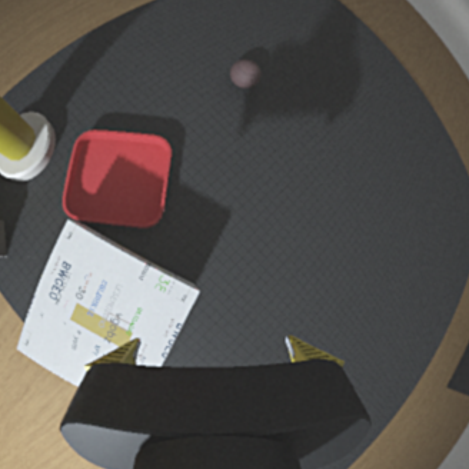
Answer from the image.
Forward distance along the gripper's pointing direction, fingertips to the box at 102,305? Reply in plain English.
Along the gripper's pointing direction, the box at 102,305 lies ahead of the fingertips by 5.9 centimeters.
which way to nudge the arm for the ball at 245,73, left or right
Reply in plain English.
Aligning the TCP with the ball at 245,73 requires a shift to the right.
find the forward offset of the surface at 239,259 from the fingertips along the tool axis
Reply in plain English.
The fingertips would draw even with the surface at 239,259 after a forward move of 14.8 centimeters.
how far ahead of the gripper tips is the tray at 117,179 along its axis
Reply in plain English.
The fingertips would draw even with the tray at 117,179 after a forward move of 15.1 centimeters.
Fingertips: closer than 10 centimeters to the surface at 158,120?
no
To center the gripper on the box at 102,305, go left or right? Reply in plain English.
Relative to the gripper, the box at 102,305 is on the left.
